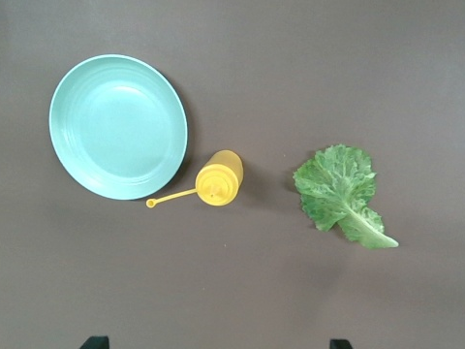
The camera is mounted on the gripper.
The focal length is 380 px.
From the camera's view, which side of the yellow squeeze bottle at pixel (220, 177) faces away from the green lettuce leaf, left or right, so a sideways reach there won't hit the green lettuce leaf?
left

If the gripper's lateral error is its position minus the green lettuce leaf's, with rightward positive in the camera view, is that error negative or positive?
negative

